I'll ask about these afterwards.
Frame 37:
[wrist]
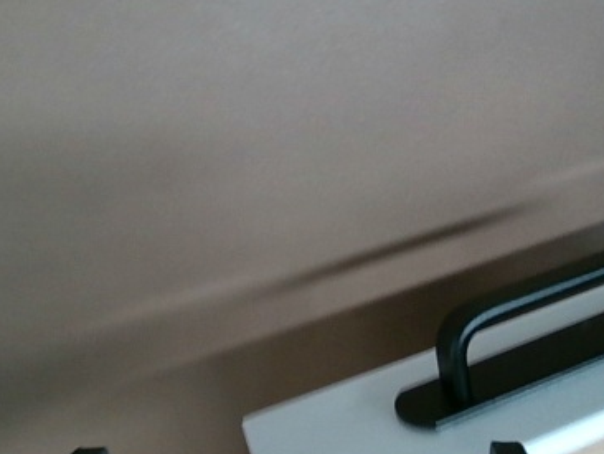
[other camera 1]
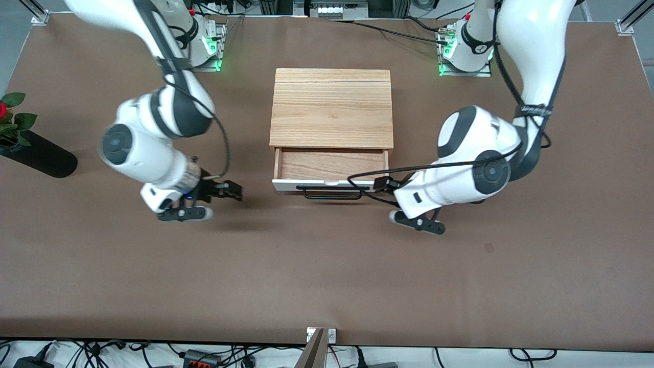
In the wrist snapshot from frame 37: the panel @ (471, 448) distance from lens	22.3 cm
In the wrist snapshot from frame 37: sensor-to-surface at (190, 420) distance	38.1 cm
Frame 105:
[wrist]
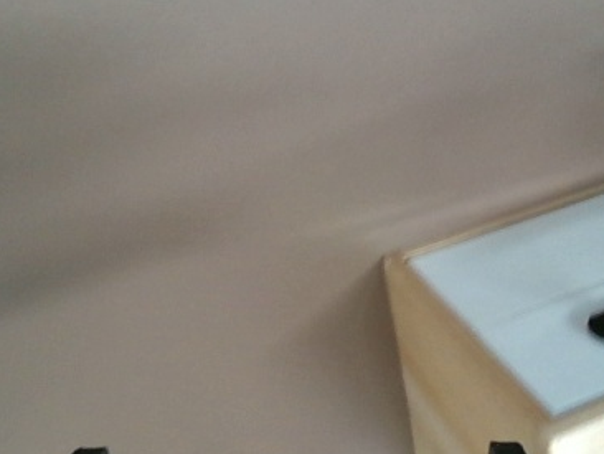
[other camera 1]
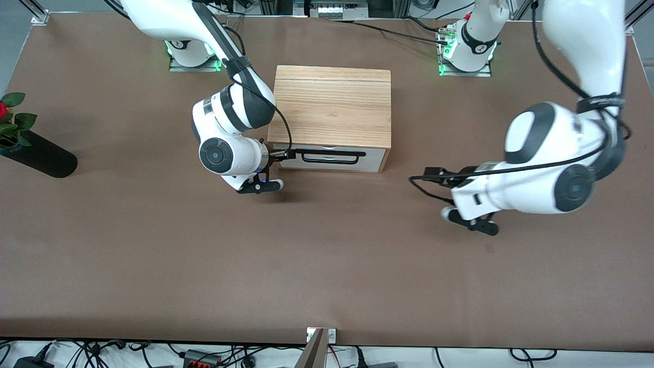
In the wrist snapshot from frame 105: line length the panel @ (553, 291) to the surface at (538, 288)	1.0 cm
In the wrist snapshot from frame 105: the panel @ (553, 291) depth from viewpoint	39.6 cm
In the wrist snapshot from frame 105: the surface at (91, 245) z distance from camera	41.2 cm
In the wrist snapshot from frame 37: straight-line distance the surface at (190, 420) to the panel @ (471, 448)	20.4 cm
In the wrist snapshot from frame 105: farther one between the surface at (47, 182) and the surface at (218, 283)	the surface at (218, 283)
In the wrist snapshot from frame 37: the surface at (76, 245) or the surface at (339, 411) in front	the surface at (339, 411)
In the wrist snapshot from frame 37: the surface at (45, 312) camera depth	34.4 cm
